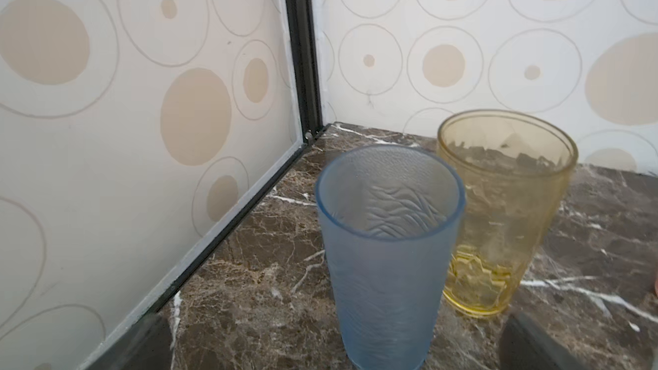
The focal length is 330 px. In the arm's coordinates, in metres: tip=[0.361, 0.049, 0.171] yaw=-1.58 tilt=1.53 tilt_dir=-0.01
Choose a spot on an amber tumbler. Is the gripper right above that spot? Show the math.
Amber tumbler: pixel (514, 211)
Where the gripper would land: below the picture
Gap right in the picture ≈ 0.113 m
Gap up in the picture ≈ 0.103 m
Picture right, in the arm's axes = (cos(yaw), sin(yaw)) = (cos(-1.58), sin(-1.58)) = (-0.009, -1.000)
Picture up, in the arm's axes = (-sin(yaw), cos(yaw)) = (1.000, -0.009)
Move = gap right × picture right + gap up × picture up = 0.113 × (-0.009, -1.000) + 0.103 × (1.000, -0.009) = (0.102, -0.114) m
Target = tip + move = (0.361, 0.049) + (0.102, -0.114) = (0.463, -0.065) m
Length of the move = √(0.102² + (-0.114)²) = 0.153 m
Lined up (within 0.02 m)? 0.153 ≥ 0.02, so no
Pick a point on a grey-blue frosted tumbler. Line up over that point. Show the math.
Grey-blue frosted tumbler: pixel (388, 192)
Where the gripper would land: below the picture
Gap right in the picture ≈ 0.039 m
Gap up in the picture ≈ 0.129 m
Picture right, in the arm's axes = (cos(yaw), sin(yaw)) = (cos(-1.58), sin(-1.58)) = (-0.009, -1.000)
Picture up, in the arm's axes = (-sin(yaw), cos(yaw)) = (1.000, -0.009)
Move = gap right × picture right + gap up × picture up = 0.039 × (-0.009, -1.000) + 0.129 × (1.000, -0.009) = (0.129, -0.040) m
Target = tip + move = (0.361, 0.049) + (0.129, -0.040) = (0.490, 0.009) m
Length of the move = √(0.129² + (-0.040)²) = 0.135 m
Lined up to begin with (within 0.02 m)? 0.135 ≥ 0.02, so no
